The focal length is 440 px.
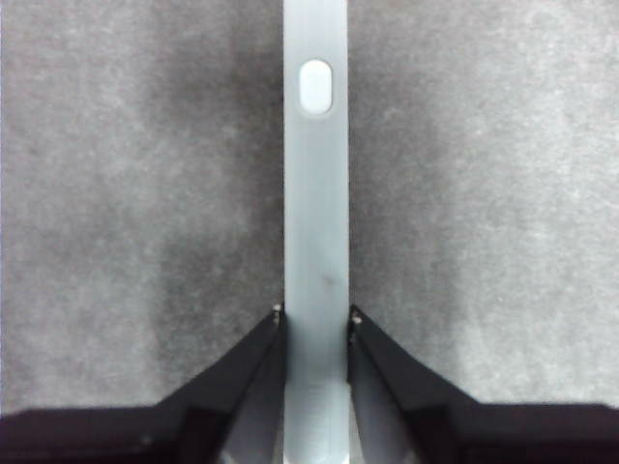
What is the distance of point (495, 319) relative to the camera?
144mm

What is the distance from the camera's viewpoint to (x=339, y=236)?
4.65 inches

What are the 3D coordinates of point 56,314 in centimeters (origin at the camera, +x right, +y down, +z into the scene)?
(-7.7, 2.4, 13.1)

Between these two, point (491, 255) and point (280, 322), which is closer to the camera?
point (280, 322)

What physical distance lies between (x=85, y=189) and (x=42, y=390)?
6.0 cm

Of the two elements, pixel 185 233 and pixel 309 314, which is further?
pixel 185 233

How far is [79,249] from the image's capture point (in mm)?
134

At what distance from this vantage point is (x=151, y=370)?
0.431ft

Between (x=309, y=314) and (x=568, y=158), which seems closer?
(x=309, y=314)

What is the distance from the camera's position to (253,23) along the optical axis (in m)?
0.149

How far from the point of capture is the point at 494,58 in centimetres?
15.6

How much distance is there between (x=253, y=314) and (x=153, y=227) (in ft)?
0.136

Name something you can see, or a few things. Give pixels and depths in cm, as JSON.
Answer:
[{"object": "grey handle", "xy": [316, 222], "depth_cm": 11.8}]

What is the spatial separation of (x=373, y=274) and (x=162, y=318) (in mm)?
67

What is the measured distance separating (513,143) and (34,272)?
16.0cm

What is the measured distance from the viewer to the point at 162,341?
133mm

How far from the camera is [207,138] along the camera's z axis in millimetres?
142

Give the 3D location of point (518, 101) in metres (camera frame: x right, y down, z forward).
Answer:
(0.071, -0.046, 0.155)
